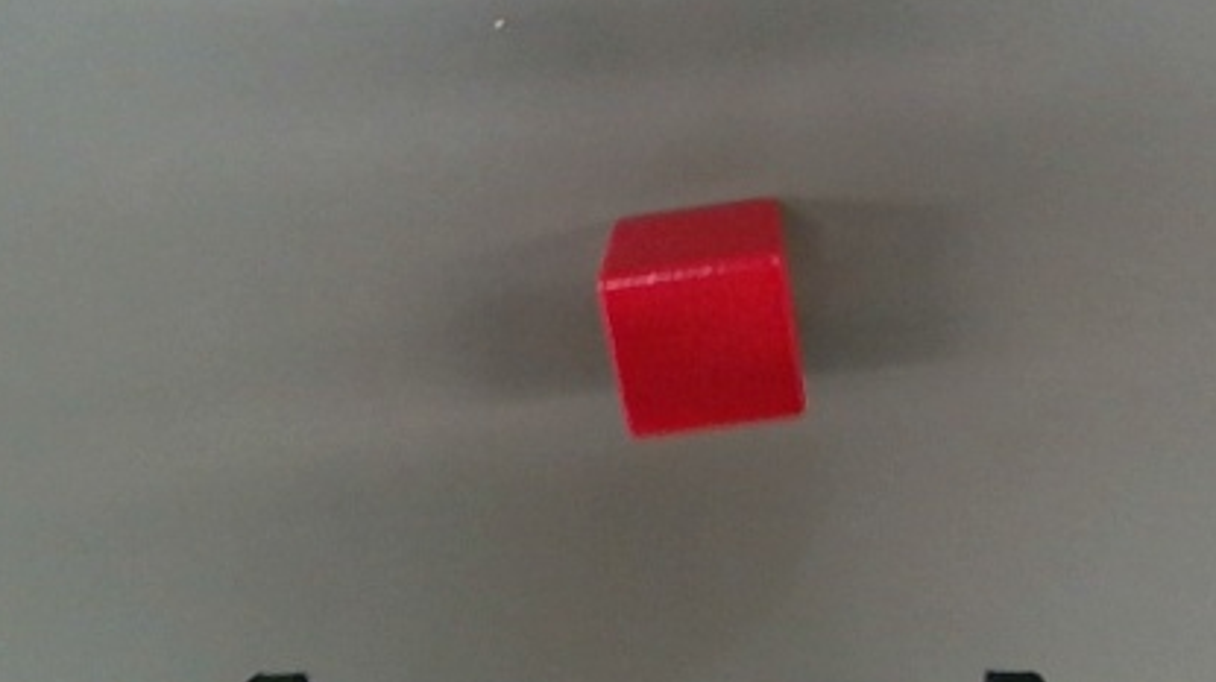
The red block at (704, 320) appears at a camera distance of 29.8 centimeters.
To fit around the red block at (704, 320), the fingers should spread 5.1 centimeters.
